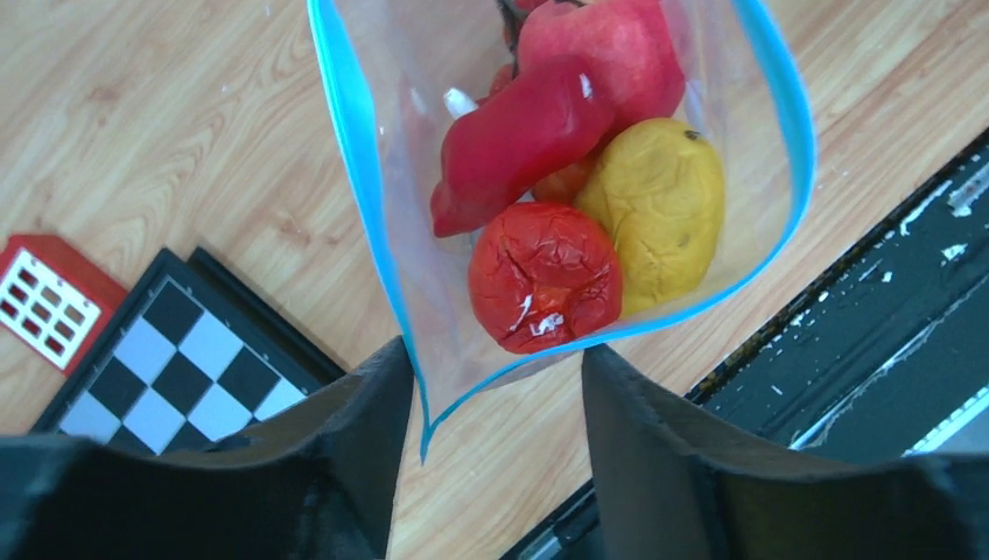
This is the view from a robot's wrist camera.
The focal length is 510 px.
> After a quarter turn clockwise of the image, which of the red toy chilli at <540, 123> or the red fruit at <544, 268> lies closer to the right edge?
the red toy chilli
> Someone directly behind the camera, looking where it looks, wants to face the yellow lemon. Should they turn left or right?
right
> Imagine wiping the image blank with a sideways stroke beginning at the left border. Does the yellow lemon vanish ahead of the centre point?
no
